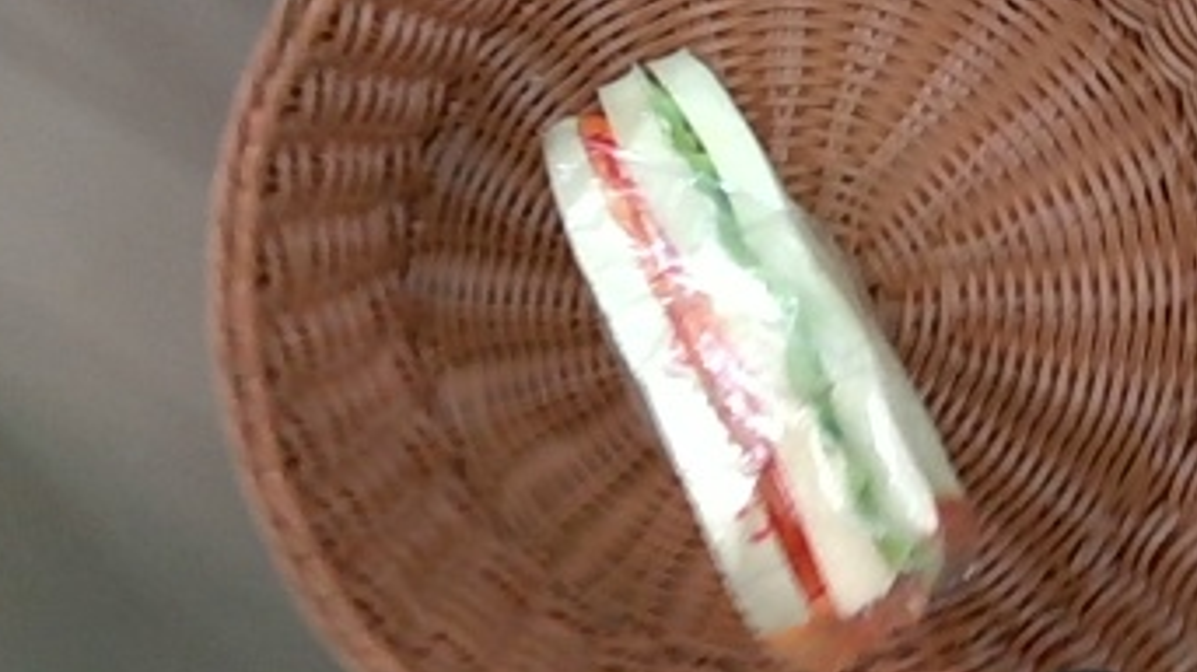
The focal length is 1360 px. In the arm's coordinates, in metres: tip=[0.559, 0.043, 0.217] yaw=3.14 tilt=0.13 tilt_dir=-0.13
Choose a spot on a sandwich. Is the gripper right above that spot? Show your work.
Sandwich: at (747, 386)
Going straight down, the gripper lands at: (755, 357)
Error right in the picture: about -0.001 m
Error up in the picture: about -0.006 m
Picture right, in the arm's axes = (cos(yaw), sin(yaw)) = (cos(3.14), sin(3.14)) = (-1.000, 0.002)
Picture up, in the arm's axes = (-sin(yaw), cos(yaw)) = (-0.002, -1.000)
Move = error right * picture right + error up * picture up = -0.001 * (-1.000, 0.002) + (-0.006) * (-0.002, -1.000) = (0.001, 0.006) m
New position = tip + move = (0.559, 0.043) + (0.001, 0.006) = (0.560, 0.049) m
Length of the move = sqrt(0.001^2 + 0.006^2) = 0.006 m
Lined up (within 0.02 m)? 0.006 < 0.02, so yes
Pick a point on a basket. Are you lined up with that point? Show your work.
Basket: at (421, 148)
Going straight down, the gripper lands at: (755, 357)
Error right in the picture: about -0.101 m
Error up in the picture: about 0.035 m
Picture right, in the arm's axes = (cos(yaw), sin(yaw)) = (cos(3.14), sin(3.14)) = (-1.000, 0.002)
Picture up, in the arm's axes = (-sin(yaw), cos(yaw)) = (-0.002, -1.000)
Move = error right * picture right + error up * picture up = -0.101 * (-1.000, 0.002) + 0.035 * (-0.002, -1.000) = (0.101, -0.035) m
New position = tip + move = (0.559, 0.043) + (0.101, -0.035) = (0.660, 0.008) m
Length of the move = sqrt(0.101^2 + (-0.035)^2) = 0.107 m
Lined up (within 0.02 m)? 0.107 >= 0.02, so no
